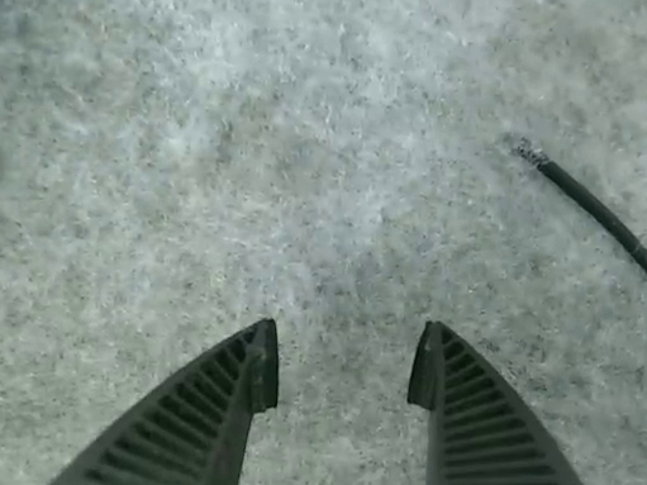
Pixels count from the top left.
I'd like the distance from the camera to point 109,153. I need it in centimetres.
Its depth is about 16 cm.
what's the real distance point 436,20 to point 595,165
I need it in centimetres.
~7 cm
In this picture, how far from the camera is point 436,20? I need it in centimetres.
It's roughly 18 cm from the lens.
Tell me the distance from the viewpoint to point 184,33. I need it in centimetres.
The depth is 16 cm.
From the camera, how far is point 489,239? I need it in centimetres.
Around 17 cm.
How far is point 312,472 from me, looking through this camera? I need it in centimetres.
16 cm, roughly.
